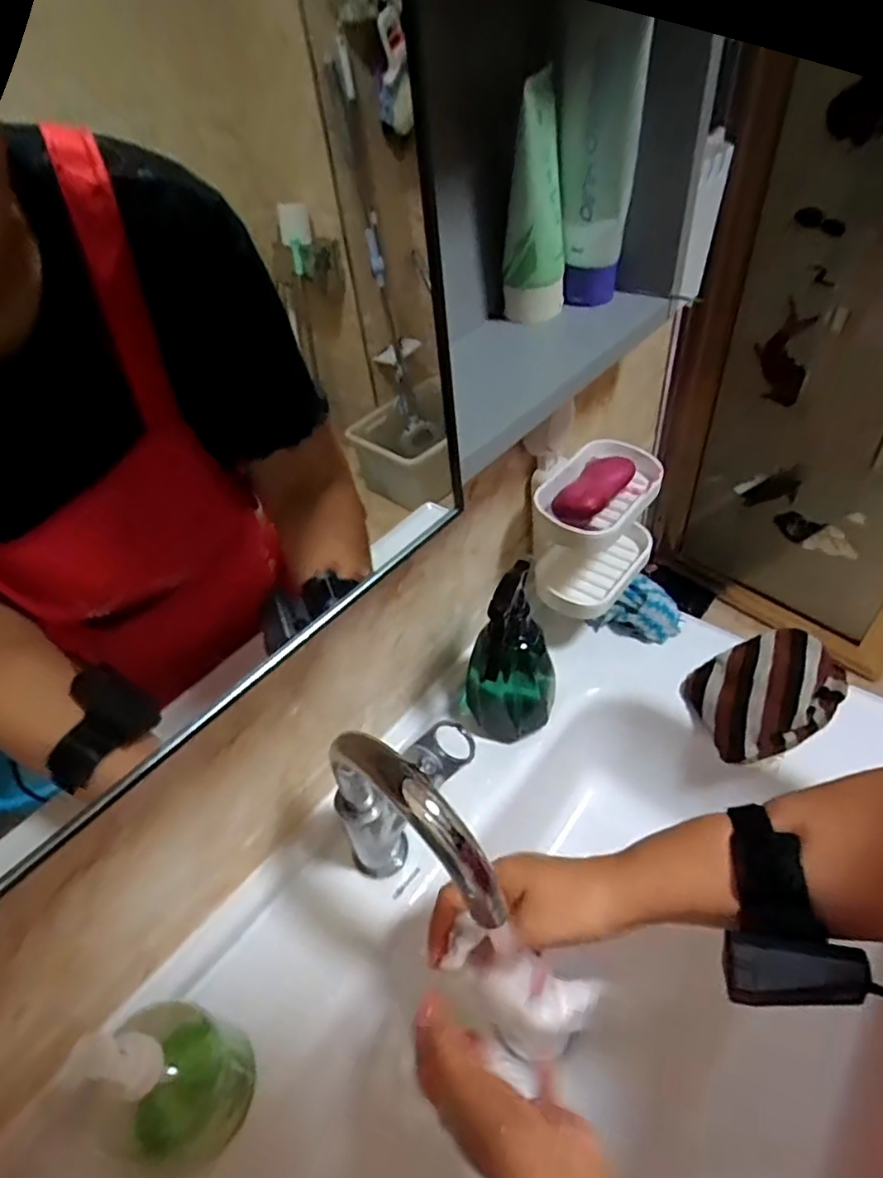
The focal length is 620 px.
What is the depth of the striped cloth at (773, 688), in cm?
60.4
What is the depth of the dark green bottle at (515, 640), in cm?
56.7
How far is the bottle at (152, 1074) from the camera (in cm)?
38.9
